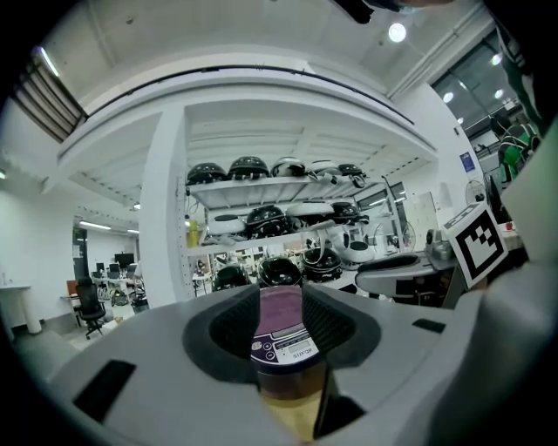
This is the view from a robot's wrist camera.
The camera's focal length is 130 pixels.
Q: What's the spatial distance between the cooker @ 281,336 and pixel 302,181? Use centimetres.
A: Estimated: 93.2 centimetres.
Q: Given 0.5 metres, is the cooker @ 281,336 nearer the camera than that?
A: yes
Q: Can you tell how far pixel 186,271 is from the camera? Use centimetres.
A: About 69.1 centimetres.
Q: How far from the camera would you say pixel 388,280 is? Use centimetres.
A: 12.2 centimetres.
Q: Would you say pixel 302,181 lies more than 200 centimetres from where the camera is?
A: no
